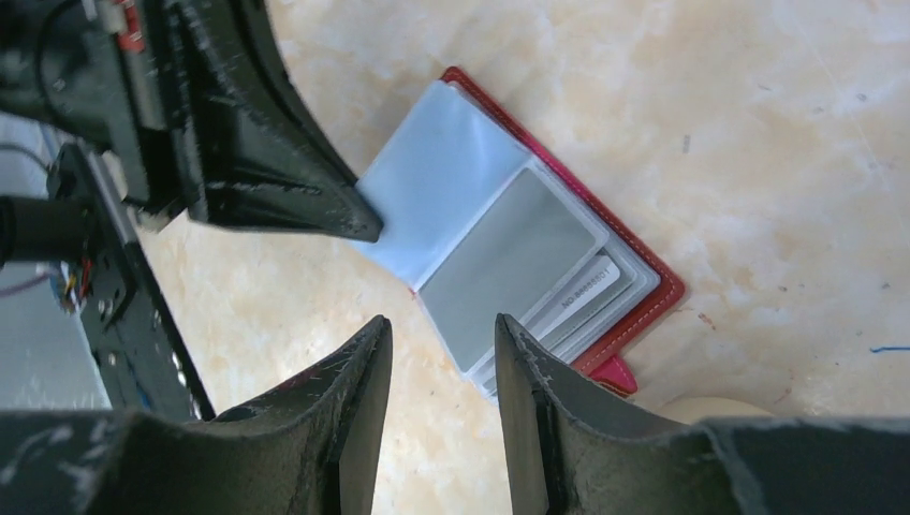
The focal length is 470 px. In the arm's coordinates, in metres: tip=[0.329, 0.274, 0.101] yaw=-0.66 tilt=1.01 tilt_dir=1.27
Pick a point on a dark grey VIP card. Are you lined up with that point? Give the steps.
Dark grey VIP card: at (529, 244)
Going straight down, the gripper lands at: (533, 311)
Error right in the picture ≈ 0.002 m
Error up in the picture ≈ 0.031 m
Picture right, in the arm's axes = (cos(yaw), sin(yaw)) = (cos(-0.66), sin(-0.66)) = (0.790, -0.613)
Picture up, in the arm's axes = (-sin(yaw), cos(yaw)) = (0.613, 0.790)
Move = error right × picture right + error up × picture up = 0.002 × (0.790, -0.613) + 0.031 × (0.613, 0.790) = (0.021, 0.023) m
Target = tip + move = (0.329, 0.274) + (0.021, 0.023) = (0.350, 0.297) m
Distance to move = √(0.021² + 0.023²) = 0.031 m
Lined up (within 0.02 m)? 0.031 ≥ 0.02, so no
